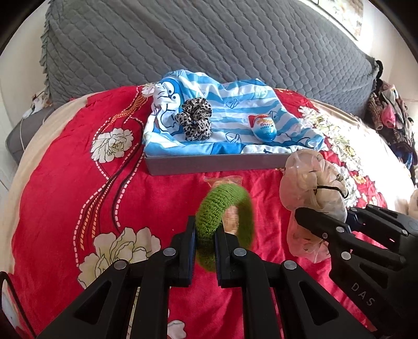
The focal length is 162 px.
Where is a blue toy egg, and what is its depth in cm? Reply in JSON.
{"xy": [264, 127], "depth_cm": 27.5}
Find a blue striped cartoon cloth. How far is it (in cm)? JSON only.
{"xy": [234, 104], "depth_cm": 37.4}
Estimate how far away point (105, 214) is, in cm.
18.6
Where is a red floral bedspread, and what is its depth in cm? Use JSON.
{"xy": [78, 183], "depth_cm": 20.2}
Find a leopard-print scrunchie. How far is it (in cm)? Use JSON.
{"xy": [194, 118], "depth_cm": 29.8}
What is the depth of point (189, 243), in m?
0.087
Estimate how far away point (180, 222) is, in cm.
20.0
